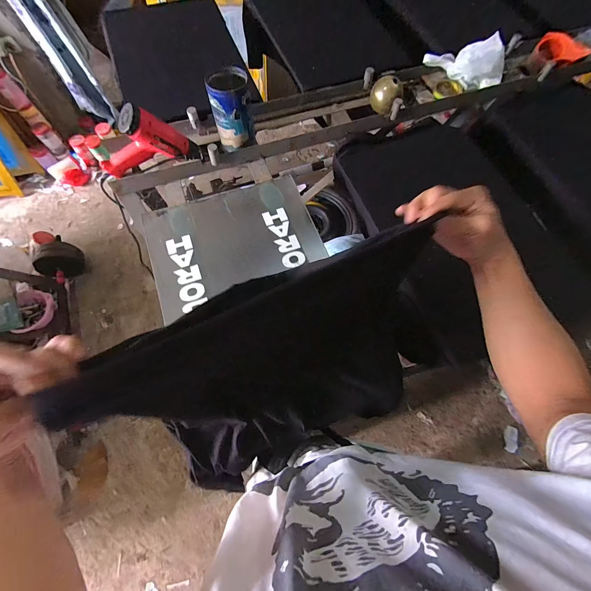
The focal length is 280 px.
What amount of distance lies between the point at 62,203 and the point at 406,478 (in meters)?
2.512

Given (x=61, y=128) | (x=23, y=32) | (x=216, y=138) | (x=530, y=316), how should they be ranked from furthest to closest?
(x=61, y=128) > (x=23, y=32) > (x=216, y=138) > (x=530, y=316)

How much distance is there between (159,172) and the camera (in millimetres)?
772

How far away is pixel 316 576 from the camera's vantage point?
0.234m

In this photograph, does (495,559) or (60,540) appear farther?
(60,540)

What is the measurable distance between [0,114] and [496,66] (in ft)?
8.542

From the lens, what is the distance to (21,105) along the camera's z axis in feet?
5.821

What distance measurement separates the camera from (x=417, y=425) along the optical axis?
141.2 cm

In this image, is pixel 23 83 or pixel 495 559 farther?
pixel 23 83

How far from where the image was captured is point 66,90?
185.1cm

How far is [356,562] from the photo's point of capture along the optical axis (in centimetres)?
24.0

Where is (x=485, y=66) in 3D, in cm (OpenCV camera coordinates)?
(56.8, -68.3, 84.4)

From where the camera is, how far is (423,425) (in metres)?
1.407

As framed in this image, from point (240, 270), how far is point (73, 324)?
133.6cm

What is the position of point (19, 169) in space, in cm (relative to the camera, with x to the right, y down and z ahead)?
(-188.0, -85.7, 192.2)

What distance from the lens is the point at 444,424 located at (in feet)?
4.589

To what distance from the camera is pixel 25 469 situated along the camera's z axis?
0.863 feet

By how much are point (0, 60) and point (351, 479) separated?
8.889 feet

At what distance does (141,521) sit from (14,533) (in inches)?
50.51

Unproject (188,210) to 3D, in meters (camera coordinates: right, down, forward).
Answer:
(-0.275, -0.219, 0.727)

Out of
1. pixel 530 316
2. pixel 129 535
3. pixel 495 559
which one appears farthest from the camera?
pixel 129 535

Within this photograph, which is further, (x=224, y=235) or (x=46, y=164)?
(x=46, y=164)
